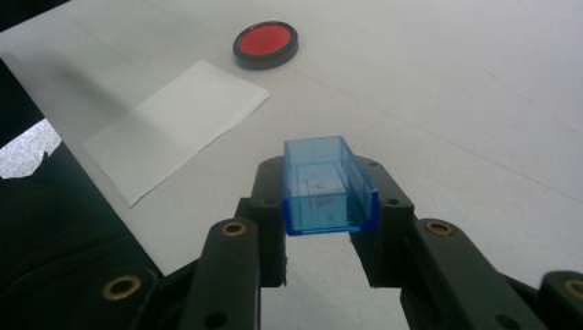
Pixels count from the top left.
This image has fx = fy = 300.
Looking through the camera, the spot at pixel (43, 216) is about 23.7 centimetres away.
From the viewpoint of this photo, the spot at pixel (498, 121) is 22.0 centimetres away.
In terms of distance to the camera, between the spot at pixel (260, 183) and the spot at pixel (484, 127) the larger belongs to the spot at pixel (484, 127).
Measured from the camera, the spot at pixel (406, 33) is 29.9 centimetres away.
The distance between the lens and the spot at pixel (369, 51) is 29.2 centimetres.
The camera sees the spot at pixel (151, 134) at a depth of 27.2 centimetres.
